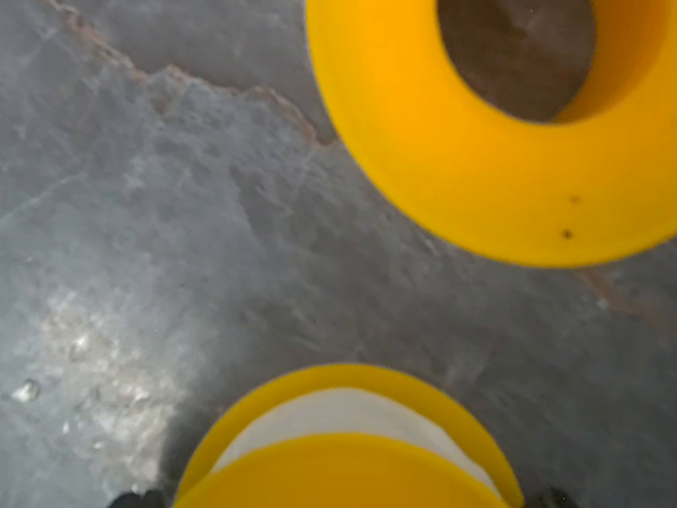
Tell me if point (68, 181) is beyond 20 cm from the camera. No.
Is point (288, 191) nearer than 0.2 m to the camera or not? Yes.
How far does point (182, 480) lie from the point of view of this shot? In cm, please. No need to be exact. 11 cm, roughly.
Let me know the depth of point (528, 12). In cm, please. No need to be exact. 9 cm from the camera.
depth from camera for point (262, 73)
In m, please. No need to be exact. It's about 0.10 m away.
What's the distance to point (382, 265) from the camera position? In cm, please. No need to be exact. Approximately 10 cm.
